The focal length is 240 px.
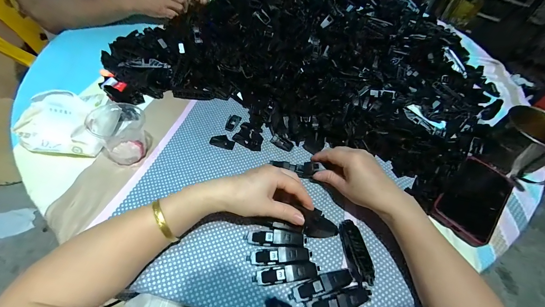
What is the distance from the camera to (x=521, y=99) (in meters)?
0.559

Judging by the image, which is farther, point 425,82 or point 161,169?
point 425,82

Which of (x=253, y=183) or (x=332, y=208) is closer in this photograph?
(x=253, y=183)

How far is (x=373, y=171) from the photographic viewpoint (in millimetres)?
309

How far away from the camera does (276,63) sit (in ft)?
1.551

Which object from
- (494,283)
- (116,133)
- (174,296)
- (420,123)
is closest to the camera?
(174,296)

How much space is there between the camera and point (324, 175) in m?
0.351

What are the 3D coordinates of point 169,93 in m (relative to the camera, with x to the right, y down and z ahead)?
(-0.210, -0.123, 0.486)

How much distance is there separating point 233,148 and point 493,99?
587mm

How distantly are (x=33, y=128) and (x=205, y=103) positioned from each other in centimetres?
27.2

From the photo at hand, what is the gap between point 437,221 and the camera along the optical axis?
0.343 metres

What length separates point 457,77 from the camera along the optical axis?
0.525 metres

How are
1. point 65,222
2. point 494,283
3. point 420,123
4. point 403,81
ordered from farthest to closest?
point 494,283 > point 403,81 > point 420,123 > point 65,222

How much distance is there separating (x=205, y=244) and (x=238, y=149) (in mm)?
163

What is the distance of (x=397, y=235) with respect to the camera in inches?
11.51

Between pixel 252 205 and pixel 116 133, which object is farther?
pixel 116 133

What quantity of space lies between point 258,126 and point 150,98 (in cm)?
23.0

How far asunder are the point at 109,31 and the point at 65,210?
1.669 ft

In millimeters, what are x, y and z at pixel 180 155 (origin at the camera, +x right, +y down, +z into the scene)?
(-153, 3, 395)

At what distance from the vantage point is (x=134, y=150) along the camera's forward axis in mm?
386

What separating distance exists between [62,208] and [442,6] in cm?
286.2

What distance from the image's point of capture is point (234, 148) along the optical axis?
0.409m

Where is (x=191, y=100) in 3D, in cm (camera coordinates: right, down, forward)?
(-16.3, -10.7, 48.1)
